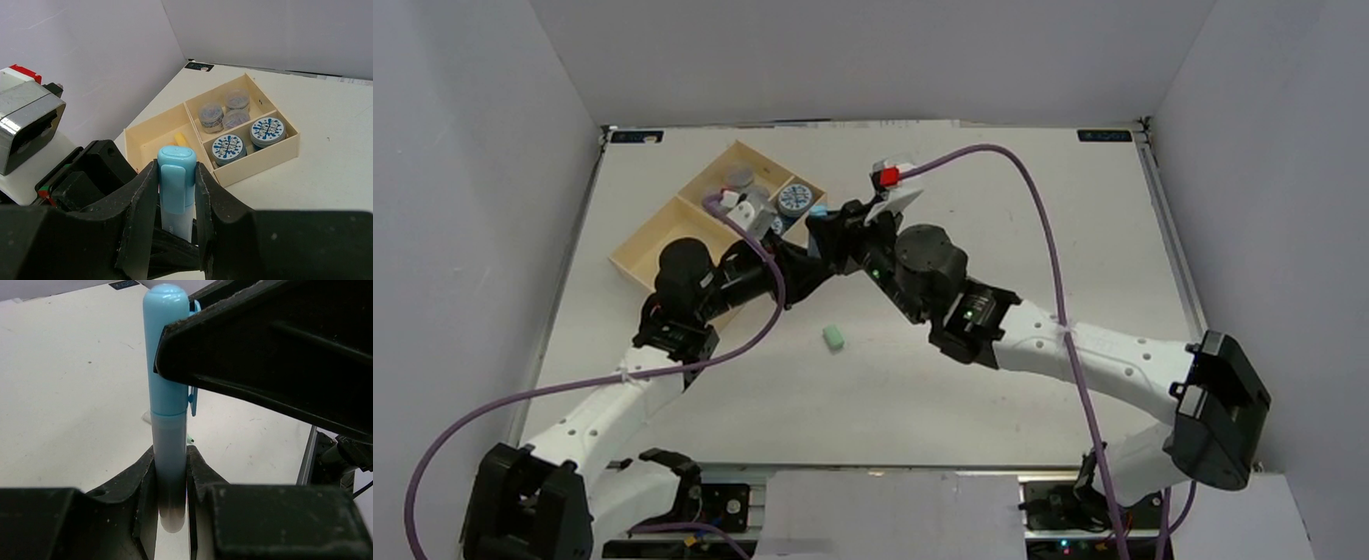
Q1. Estimate depth: the light-blue pen near x=169, y=397.
[A] 0.14 metres
[B] 0.08 metres
A1. [B] 0.08 metres

Q2. Camera-to-pixel x=279, y=312 range?
[A] 0.03 metres
[B] 0.06 metres
A2. [B] 0.06 metres

Q3. Depth order question: does pixel x=4, y=429 come after pixel x=60, y=387 going away from the camera?
[A] No
[B] Yes
A3. [A] No

Q4. I'd like the distance from the camera to pixel x=200, y=446.
[A] 0.95 metres
[B] 2.00 metres
[C] 0.45 metres
A4. [C] 0.45 metres

Q5. Find which of pixel x=175, y=548 and pixel x=360, y=427 lies farther from the camera.
[A] pixel x=360, y=427
[B] pixel x=175, y=548
A5. [B] pixel x=175, y=548

Q6. Give me the range from the camera to pixel x=170, y=306.
[A] 0.13 metres
[B] 0.07 metres
A6. [B] 0.07 metres

Q7. Report the point-to-point distance between the light-blue pen near x=169, y=397 and pixel x=360, y=427.
[A] 0.07 metres
[B] 0.04 metres
A7. [A] 0.07 metres

Q8. From pixel x=200, y=446, how far is pixel x=60, y=387?
[A] 0.46 metres
[B] 0.28 metres
A8. [B] 0.28 metres

